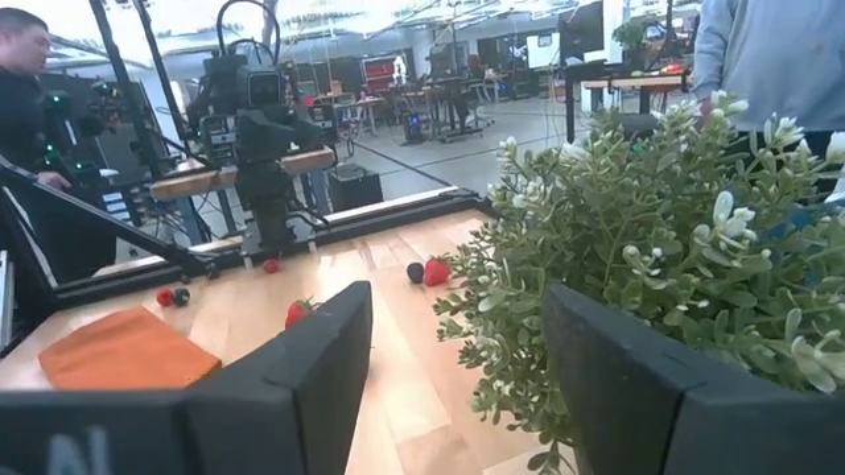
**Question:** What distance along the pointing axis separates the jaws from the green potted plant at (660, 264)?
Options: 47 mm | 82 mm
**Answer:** 47 mm

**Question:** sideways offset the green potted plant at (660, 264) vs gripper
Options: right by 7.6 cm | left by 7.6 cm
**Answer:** right by 7.6 cm

